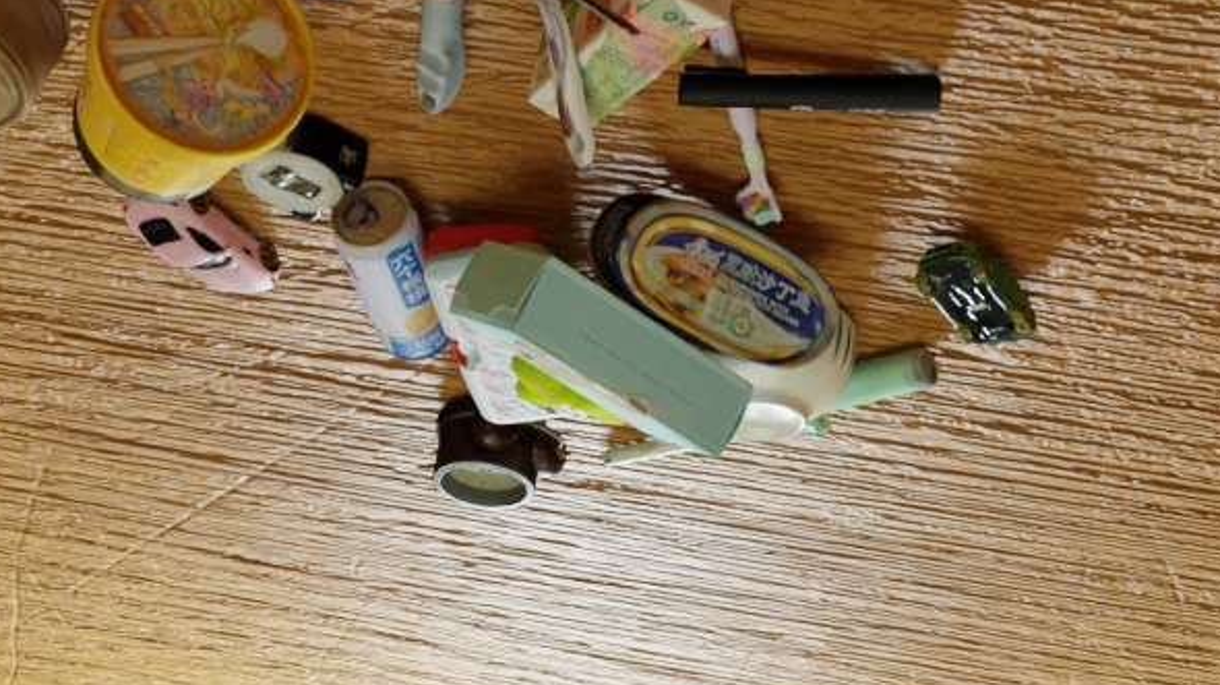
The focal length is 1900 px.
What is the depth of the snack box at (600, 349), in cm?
109.8
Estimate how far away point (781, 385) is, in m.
1.151
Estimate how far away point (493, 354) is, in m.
1.175
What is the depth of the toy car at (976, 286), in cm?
109.0
